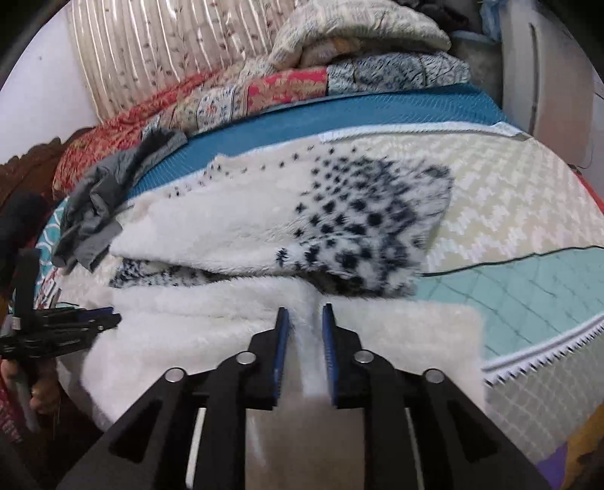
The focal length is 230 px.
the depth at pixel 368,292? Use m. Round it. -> 0.14 m
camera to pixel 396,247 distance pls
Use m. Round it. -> 0.14 m
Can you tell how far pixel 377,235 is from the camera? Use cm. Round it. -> 14 cm
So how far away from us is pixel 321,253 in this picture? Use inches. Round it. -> 5 in
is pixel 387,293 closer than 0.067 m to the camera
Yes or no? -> no
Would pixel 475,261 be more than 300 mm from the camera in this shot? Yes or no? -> no
